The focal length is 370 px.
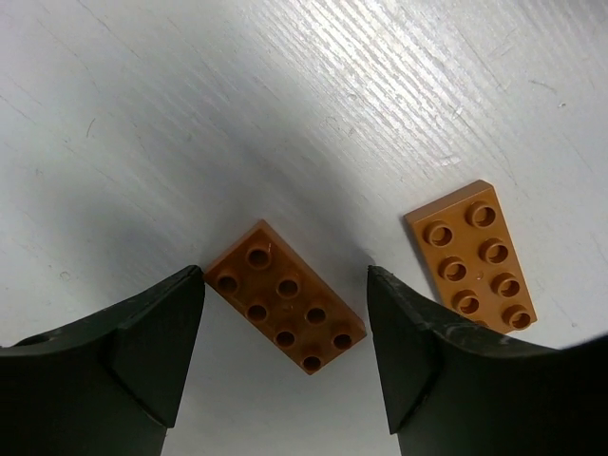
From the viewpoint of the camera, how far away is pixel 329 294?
0.490 ft

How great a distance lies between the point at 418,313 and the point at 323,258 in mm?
60

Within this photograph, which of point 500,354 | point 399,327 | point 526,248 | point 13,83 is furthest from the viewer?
point 526,248

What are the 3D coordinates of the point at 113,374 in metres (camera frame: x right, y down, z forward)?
(-0.038, 0.030, 0.078)

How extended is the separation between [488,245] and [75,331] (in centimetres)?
13.1

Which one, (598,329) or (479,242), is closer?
(479,242)

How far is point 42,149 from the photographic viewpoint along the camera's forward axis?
133 mm

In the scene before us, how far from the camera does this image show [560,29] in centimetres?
12.0

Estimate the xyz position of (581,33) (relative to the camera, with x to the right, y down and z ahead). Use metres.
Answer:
(0.093, -0.065, 0.121)

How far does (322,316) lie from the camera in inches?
5.96

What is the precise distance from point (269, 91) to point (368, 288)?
0.261 ft

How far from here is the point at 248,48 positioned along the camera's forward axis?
122 millimetres

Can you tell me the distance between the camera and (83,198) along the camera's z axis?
0.456 ft

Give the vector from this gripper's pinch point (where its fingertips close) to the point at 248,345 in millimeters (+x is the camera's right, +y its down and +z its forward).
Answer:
(-16, 33, 14)

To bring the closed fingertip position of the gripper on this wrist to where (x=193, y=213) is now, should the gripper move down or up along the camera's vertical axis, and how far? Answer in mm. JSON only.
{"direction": "up", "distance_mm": 24}

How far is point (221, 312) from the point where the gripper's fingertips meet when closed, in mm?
32

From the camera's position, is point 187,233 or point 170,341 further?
point 187,233

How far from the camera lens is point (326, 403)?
176 millimetres

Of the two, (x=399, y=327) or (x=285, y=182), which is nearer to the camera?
(x=399, y=327)

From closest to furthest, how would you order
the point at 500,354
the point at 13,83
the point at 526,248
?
the point at 500,354, the point at 13,83, the point at 526,248

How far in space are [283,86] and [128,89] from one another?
53mm

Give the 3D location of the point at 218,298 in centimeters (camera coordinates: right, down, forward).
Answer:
(-3.2, 2.8, 15.5)

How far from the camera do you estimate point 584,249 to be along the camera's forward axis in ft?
0.49

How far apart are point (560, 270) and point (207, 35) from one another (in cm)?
16.2

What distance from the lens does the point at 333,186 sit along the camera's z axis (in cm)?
13.8

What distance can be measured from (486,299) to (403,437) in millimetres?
74

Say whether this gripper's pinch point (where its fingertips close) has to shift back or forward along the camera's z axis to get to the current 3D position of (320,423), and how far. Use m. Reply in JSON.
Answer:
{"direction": "forward", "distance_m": 0.031}
